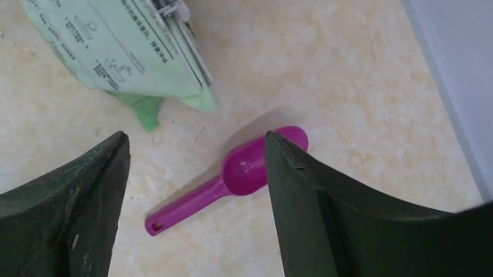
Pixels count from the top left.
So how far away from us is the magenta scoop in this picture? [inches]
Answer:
17.9 inches
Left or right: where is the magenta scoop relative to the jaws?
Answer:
right
